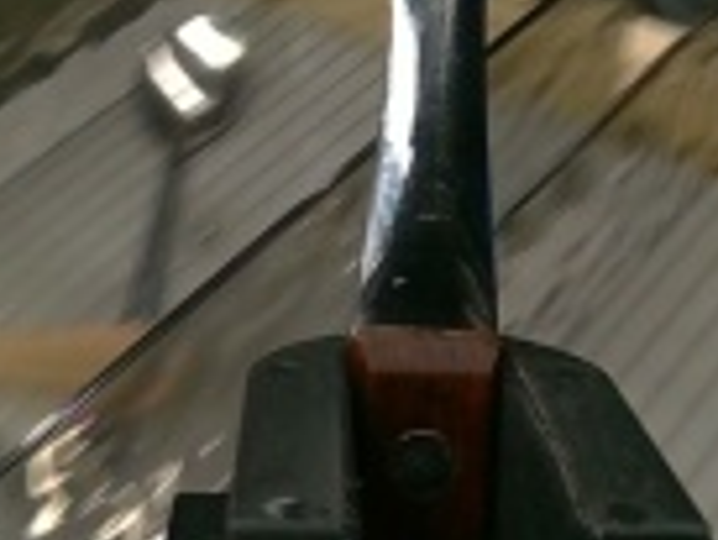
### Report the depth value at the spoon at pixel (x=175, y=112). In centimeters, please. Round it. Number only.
38

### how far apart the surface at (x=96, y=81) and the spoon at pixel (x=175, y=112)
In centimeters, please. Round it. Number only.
4

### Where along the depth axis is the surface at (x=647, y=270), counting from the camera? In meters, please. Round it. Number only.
0.34

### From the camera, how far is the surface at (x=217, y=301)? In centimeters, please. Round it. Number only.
24

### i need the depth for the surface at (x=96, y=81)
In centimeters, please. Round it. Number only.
40

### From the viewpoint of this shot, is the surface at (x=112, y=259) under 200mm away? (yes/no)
No

